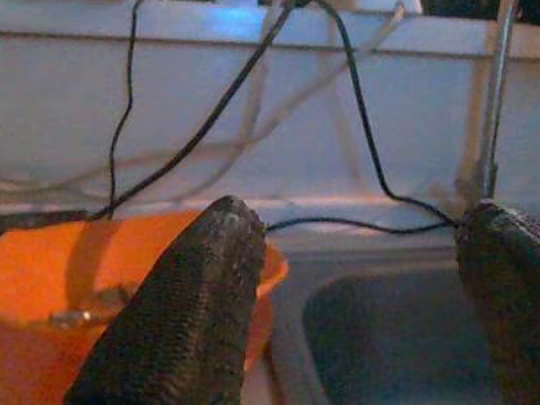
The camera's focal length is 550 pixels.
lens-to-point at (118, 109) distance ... 0.510 m
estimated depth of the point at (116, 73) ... 0.501 m
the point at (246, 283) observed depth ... 0.091 m
